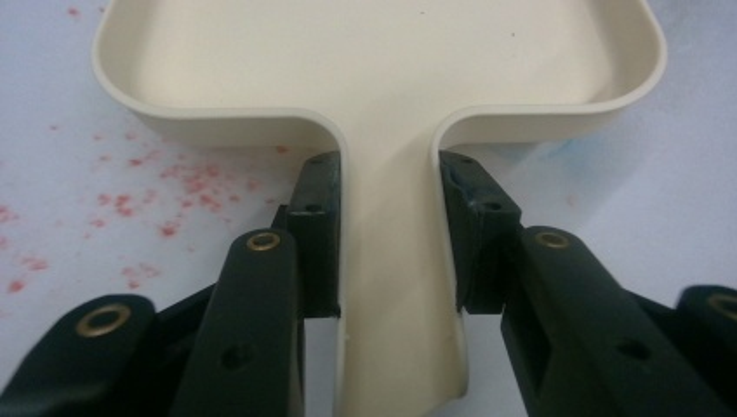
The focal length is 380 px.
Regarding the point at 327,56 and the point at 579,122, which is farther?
the point at 327,56

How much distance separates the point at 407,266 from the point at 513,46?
0.271ft

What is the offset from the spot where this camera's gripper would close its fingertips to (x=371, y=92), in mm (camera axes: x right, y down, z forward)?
(-4, -32, 10)

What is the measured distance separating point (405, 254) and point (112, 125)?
127 mm

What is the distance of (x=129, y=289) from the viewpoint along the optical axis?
0.429ft

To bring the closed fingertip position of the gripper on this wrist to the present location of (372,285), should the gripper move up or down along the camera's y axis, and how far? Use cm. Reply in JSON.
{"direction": "down", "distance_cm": 2.5}

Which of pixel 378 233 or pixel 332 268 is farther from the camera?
pixel 378 233

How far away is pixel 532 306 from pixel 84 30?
19.6 centimetres

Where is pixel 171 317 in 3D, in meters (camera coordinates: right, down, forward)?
(-0.033, 0.018, 0.063)

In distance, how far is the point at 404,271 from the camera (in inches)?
4.03

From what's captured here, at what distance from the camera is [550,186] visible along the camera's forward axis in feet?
0.48

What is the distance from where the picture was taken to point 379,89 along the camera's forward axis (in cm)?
11.8

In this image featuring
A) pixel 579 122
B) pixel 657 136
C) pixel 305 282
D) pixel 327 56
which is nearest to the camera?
pixel 305 282

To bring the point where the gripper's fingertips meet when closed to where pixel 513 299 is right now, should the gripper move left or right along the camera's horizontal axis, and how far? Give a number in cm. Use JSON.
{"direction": "right", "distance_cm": 2.4}

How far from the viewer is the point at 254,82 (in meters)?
0.12

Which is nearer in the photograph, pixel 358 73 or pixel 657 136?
pixel 358 73

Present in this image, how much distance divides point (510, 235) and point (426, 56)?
2.92 inches

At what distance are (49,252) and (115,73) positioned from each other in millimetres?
73

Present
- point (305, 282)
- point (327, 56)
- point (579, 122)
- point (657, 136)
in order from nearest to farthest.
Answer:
1. point (305, 282)
2. point (579, 122)
3. point (327, 56)
4. point (657, 136)

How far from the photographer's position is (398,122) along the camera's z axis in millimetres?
114

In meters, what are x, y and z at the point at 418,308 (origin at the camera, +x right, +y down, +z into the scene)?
(0.013, 0.026, 0.099)

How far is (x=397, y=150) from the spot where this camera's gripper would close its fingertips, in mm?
14

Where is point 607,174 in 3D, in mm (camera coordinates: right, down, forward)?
(94, -13, 148)

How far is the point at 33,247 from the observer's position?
134 millimetres

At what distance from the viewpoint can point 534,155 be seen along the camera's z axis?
149mm

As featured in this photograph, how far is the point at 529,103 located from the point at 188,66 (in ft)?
0.36

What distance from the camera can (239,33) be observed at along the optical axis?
0.414 feet
